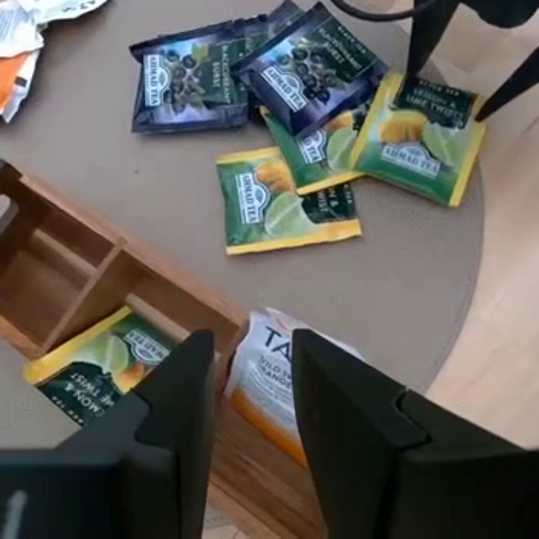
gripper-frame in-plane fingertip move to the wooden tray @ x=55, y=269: left by 104 millimetres and down by 47 millimetres
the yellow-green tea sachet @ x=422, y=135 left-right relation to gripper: right
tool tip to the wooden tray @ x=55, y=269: 215 millimetres
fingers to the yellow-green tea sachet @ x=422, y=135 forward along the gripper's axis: 195 millimetres
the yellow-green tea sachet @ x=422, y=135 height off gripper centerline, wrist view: up by 31 millimetres
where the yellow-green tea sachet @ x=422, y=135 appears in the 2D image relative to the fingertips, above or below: above
